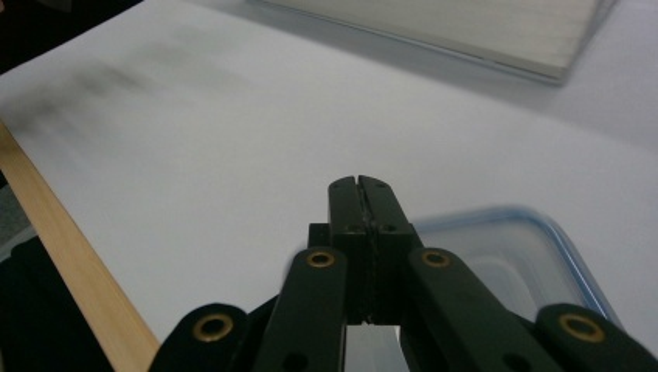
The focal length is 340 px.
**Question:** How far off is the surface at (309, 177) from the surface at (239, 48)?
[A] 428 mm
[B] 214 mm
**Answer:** B

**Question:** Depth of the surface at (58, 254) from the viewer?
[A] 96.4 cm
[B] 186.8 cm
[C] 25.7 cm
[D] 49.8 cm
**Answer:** C

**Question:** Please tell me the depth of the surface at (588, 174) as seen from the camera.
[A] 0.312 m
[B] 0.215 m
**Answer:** B

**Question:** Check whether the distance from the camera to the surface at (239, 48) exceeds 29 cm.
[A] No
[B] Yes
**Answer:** B

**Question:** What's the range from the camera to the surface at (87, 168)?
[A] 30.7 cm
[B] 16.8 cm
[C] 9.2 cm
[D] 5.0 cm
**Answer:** A

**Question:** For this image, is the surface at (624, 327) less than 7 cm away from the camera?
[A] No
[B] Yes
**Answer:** A

